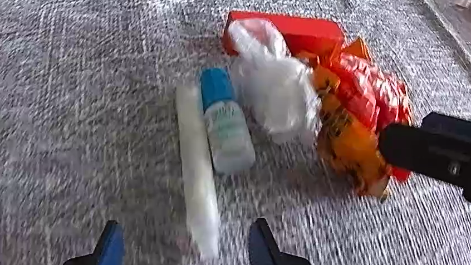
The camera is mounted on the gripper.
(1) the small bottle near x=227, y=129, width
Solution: Around 1.9 centimeters
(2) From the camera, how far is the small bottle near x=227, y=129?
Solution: Around 15.6 centimeters
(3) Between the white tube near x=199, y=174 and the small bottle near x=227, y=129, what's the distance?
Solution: Around 2.5 centimeters
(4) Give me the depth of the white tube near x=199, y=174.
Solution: Around 14.9 centimeters
